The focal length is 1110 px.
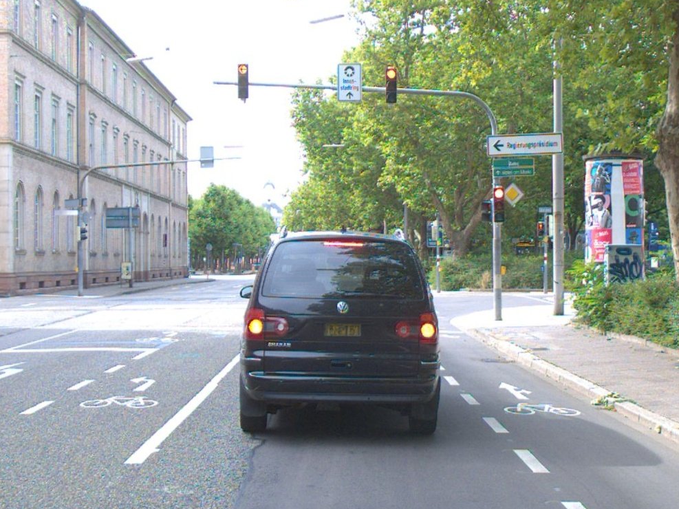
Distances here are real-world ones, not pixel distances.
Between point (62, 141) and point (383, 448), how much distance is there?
155ft

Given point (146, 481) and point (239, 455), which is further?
point (239, 455)

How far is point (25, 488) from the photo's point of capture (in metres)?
7.34

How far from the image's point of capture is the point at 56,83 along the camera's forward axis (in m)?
52.7

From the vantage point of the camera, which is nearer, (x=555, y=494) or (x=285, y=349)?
(x=555, y=494)

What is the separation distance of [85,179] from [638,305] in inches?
1708

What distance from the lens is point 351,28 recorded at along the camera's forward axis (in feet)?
158

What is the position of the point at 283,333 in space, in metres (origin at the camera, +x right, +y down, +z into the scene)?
(-0.46, 0.61, 9.02)

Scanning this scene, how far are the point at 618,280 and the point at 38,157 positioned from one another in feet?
107

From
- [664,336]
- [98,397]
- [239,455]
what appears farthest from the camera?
[664,336]

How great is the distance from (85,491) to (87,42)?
174 ft

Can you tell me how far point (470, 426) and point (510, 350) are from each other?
8988 mm

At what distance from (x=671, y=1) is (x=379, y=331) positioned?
34.9ft

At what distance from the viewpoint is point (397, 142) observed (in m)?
51.4

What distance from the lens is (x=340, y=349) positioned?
898 centimetres

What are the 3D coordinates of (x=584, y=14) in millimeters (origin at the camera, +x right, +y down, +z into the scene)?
(4235, -3962, 19102)

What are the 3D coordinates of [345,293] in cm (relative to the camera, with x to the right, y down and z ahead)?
(4, 31, 910)

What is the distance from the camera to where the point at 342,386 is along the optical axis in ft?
29.4

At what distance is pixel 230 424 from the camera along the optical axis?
10.2 m

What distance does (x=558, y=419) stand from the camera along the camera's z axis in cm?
1078

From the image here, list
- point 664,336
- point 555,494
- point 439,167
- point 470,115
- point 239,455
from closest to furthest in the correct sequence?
1. point 555,494
2. point 239,455
3. point 664,336
4. point 470,115
5. point 439,167

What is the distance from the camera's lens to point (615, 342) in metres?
18.1

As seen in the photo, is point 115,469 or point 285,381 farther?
point 285,381
